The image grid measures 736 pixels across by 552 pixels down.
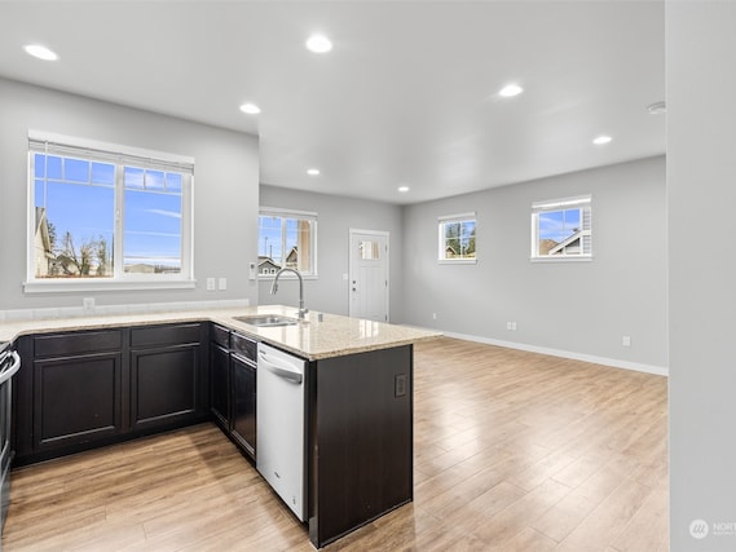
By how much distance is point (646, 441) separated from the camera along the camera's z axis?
2.92 m

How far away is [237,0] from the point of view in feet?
6.75

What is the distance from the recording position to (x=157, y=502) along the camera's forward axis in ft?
7.08

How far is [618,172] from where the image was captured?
201 inches

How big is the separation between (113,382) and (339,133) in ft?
9.96

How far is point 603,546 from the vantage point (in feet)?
5.94

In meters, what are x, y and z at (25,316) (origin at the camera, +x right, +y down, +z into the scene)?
(-2.58, 0.30, 2.92)

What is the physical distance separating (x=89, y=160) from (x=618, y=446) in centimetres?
476

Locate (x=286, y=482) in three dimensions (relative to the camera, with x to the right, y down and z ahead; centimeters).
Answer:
(-43, 108, 202)

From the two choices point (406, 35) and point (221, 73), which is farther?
point (221, 73)

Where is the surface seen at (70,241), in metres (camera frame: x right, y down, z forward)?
(-2.45, -0.29, 3.19)

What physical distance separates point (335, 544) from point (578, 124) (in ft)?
13.3

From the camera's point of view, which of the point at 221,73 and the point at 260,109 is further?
the point at 260,109

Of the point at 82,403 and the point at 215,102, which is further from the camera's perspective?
the point at 215,102

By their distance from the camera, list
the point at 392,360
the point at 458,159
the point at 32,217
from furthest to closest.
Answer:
the point at 458,159 → the point at 32,217 → the point at 392,360

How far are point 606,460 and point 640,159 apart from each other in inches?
159

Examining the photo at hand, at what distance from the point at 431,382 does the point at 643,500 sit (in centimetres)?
247

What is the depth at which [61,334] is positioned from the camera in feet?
8.53

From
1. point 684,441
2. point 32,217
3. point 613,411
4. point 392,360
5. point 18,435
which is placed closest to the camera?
point 684,441

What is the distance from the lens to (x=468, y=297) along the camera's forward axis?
705 cm

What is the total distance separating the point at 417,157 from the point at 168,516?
170 inches

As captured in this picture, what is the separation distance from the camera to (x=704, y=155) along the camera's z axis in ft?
2.16

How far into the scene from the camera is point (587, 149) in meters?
4.51
